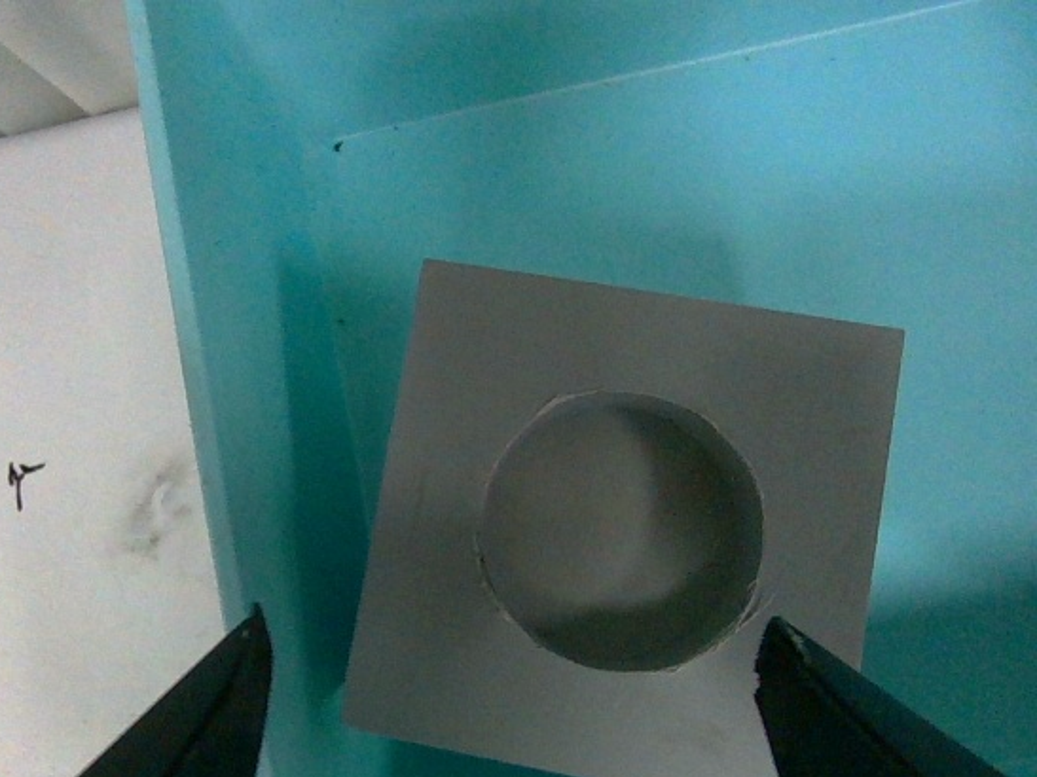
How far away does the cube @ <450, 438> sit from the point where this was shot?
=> Approx. 13.7 centimeters
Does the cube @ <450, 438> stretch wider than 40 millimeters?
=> Yes
